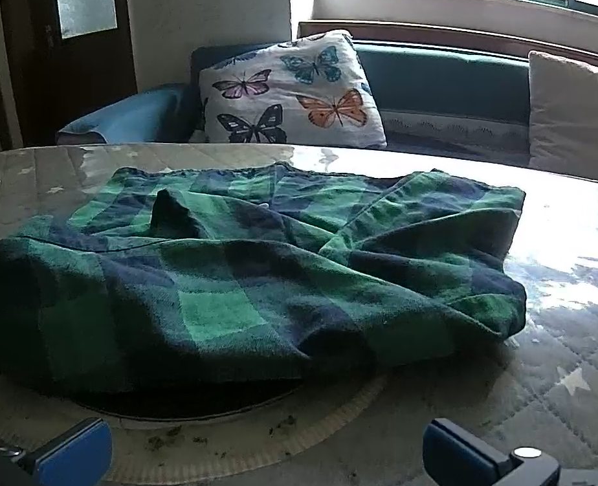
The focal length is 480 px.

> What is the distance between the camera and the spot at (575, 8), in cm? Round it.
211 cm.
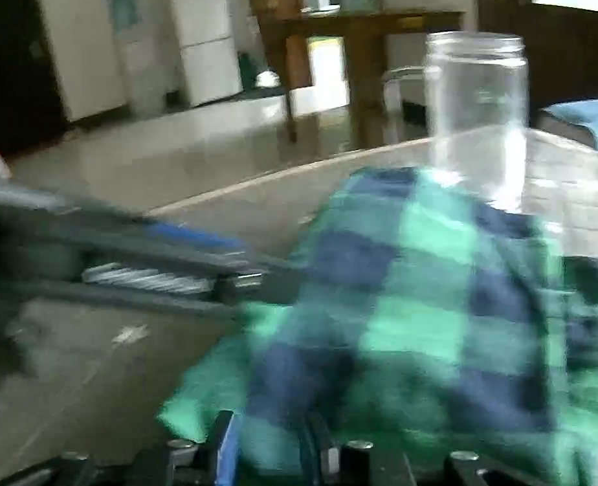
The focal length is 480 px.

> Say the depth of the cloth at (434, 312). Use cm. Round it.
22 cm.
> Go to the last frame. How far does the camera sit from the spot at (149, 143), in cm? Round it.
356 cm.
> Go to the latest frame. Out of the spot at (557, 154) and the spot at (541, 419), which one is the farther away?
The spot at (557, 154).
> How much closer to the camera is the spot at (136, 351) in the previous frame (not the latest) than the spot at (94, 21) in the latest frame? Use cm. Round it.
381 cm.
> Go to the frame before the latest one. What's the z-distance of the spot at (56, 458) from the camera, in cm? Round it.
9 cm.
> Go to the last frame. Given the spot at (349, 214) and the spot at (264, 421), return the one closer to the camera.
The spot at (264, 421).
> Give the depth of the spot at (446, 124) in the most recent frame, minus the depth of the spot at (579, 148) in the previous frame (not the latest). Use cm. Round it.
-117 cm.
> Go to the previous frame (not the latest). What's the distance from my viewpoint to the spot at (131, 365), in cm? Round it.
23 cm.
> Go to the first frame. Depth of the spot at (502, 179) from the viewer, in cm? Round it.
54 cm.
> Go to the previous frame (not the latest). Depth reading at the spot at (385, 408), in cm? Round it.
23 cm.
